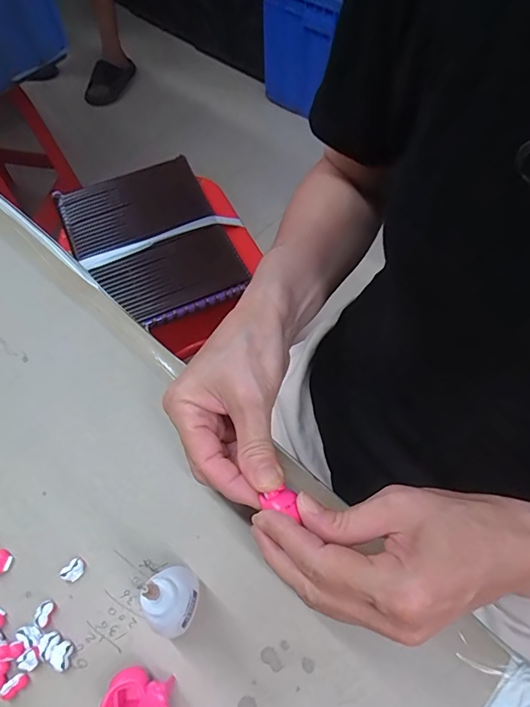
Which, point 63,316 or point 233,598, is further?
point 63,316

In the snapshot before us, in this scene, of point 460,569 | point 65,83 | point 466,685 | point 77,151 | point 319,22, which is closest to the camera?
point 460,569

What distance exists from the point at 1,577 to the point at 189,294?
456mm

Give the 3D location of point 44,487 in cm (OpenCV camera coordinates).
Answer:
(-14.6, 9.0, 28.2)

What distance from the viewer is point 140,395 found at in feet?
1.055

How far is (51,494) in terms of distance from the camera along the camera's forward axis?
0.281 meters

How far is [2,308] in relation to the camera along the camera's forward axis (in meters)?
0.368

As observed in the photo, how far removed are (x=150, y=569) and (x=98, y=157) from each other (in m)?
1.679

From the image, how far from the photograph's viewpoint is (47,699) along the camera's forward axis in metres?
0.220

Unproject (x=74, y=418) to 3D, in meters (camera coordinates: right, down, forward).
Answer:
(-0.135, 0.048, 0.309)

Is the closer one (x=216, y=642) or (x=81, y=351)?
(x=216, y=642)

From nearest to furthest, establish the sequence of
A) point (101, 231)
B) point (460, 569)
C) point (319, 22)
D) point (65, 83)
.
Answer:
point (460, 569)
point (101, 231)
point (319, 22)
point (65, 83)

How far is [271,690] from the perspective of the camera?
225 millimetres

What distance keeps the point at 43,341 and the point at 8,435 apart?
7.9 centimetres

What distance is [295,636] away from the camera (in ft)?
0.784

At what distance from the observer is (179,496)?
0.921 ft

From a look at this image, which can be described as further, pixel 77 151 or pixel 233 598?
pixel 77 151

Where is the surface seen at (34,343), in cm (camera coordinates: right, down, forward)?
(-17.9, -0.6, 34.2)

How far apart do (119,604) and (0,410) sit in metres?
0.161

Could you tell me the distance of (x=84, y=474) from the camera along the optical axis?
28.8cm

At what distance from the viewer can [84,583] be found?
0.251 m

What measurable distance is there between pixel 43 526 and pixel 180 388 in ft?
0.437

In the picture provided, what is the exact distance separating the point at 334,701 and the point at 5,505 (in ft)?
0.757
